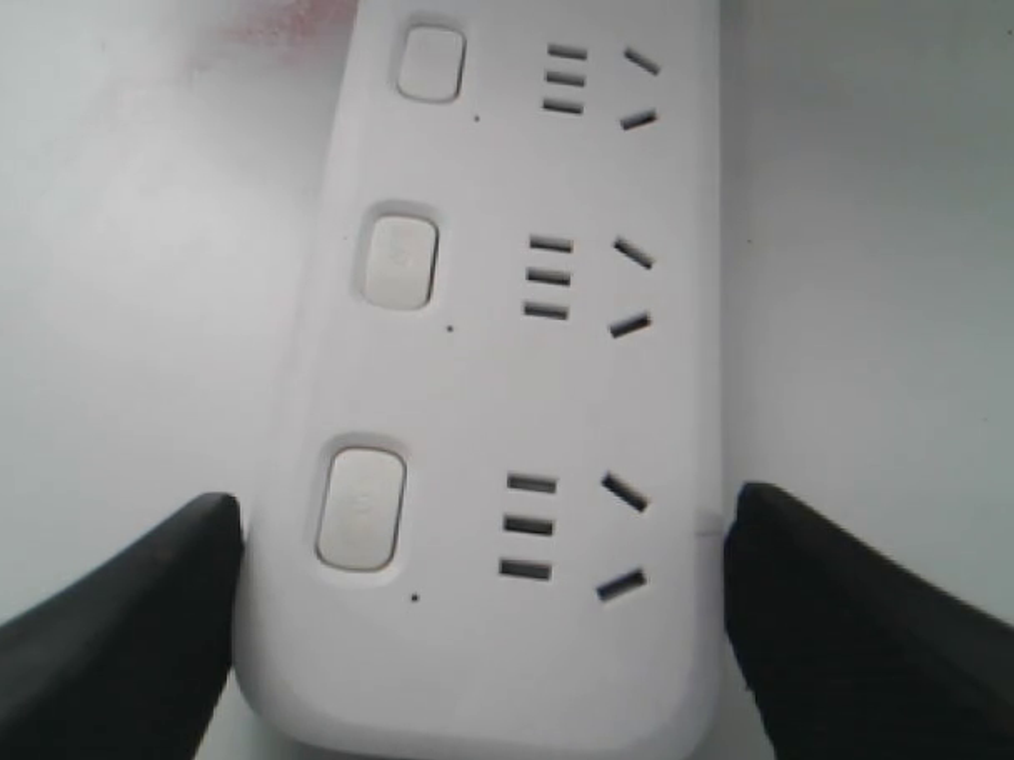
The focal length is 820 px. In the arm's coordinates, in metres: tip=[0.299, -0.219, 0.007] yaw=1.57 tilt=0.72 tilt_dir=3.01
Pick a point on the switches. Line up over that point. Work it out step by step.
Switches: pixel (399, 257)
Where the gripper would land: (488, 581)
Offset right in the picture ≈ -0.015 m
Offset up in the picture ≈ 0.047 m
Picture right, in the arm's axes = (cos(yaw), sin(yaw)) = (cos(1.57), sin(1.57)) = (0.001, 1.000)
Picture up, in the arm's axes = (-sin(yaw), cos(yaw)) = (-1.000, 0.001)
Move = offset right · picture right + offset up · picture up = -0.015 · (0.001, 1.000) + 0.047 · (-1.000, 0.001) = (-0.047, -0.015) m
Target = tip + move = (0.299, -0.219) + (-0.047, -0.015) = (0.252, -0.234) m
Length of the move = √((-0.047)² + (-0.015)²) = 0.049 m
Lined up to begin with (within 0.02 m)? 0.049 ≥ 0.02, so no
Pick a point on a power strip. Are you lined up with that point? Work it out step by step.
Power strip: pixel (497, 384)
Where the gripper would land: (488, 581)
Offset right in the picture ≈ -0.001 m
Offset up in the picture ≈ 0.026 m
Picture right, in the arm's axes = (cos(yaw), sin(yaw)) = (cos(1.57), sin(1.57)) = (0.001, 1.000)
Picture up, in the arm's axes = (-sin(yaw), cos(yaw)) = (-1.000, 0.001)
Move = offset right · picture right + offset up · picture up = -0.001 · (0.001, 1.000) + 0.026 · (-1.000, 0.001) = (-0.026, -0.001) m
Target = tip + move = (0.299, -0.219) + (-0.026, -0.001) = (0.273, -0.220) m
Length of the move = √((-0.026)² + (-0.001)²) = 0.026 m
Lined up (within 0.02 m)? 0.026 ≥ 0.02, so no
